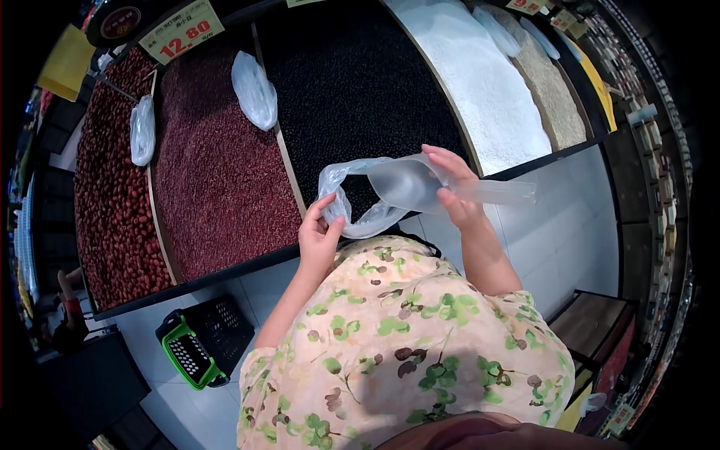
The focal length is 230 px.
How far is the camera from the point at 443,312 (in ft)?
0.738

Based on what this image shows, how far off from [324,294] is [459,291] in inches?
6.79

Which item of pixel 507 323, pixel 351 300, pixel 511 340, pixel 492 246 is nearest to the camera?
pixel 511 340

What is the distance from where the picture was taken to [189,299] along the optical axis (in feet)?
3.975

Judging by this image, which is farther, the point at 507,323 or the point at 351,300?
the point at 351,300

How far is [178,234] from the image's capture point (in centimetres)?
45.6

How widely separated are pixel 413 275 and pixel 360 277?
8.4 centimetres

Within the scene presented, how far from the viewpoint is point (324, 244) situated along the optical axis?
0.344 m

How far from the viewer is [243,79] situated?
40.0cm

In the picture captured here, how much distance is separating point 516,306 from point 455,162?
21.9 cm

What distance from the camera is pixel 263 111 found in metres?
0.412

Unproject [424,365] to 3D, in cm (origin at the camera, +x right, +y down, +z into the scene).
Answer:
(6.2, 13.6, 17.9)

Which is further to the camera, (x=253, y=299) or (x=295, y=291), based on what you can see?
(x=253, y=299)

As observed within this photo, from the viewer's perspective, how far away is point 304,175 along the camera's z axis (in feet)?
1.568

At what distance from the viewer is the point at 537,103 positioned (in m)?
0.527

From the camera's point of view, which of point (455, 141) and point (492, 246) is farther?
point (455, 141)

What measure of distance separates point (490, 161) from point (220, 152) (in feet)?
2.252

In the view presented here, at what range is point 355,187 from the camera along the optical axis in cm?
47.7

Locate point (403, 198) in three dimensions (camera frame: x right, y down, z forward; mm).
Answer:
(92, -47, 468)

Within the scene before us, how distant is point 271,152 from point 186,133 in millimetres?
250

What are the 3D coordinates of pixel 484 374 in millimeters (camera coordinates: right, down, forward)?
(115, 140, 152)

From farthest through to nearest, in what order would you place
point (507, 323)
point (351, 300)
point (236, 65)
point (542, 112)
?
point (542, 112), point (236, 65), point (351, 300), point (507, 323)

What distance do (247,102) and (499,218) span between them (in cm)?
161.1
